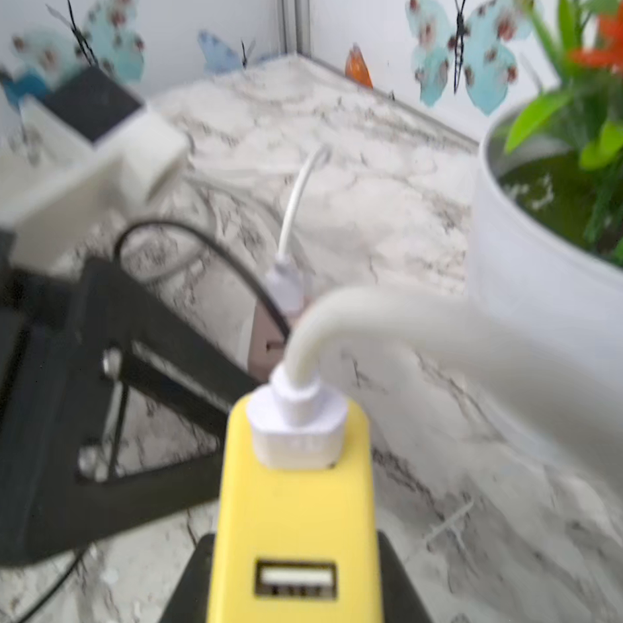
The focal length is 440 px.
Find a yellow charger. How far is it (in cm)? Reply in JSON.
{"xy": [293, 596], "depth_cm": 6.6}
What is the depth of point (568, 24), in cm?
13.8
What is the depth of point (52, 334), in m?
0.100
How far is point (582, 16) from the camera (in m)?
0.135
